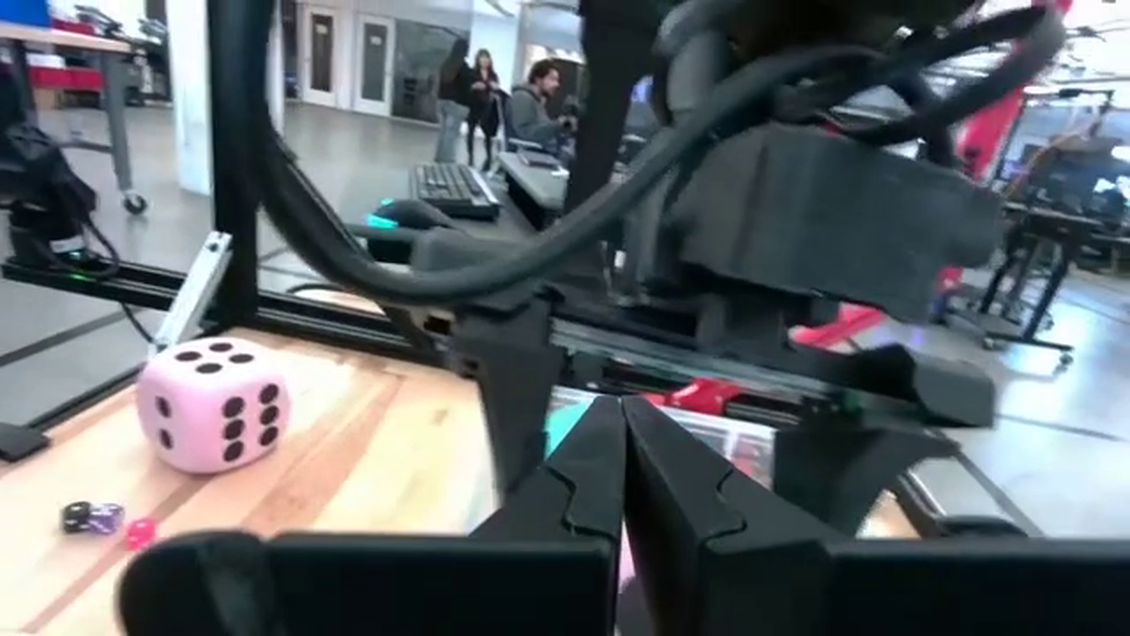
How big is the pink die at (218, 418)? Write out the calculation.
Actual span ≈ 10.2 cm
Endpoints: (192, 340), (234, 466)
Span in the image = √((234 - 192)² + (466 - 340)²) = 133 px
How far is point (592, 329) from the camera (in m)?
0.172
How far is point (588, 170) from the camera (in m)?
0.535
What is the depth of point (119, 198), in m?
3.420
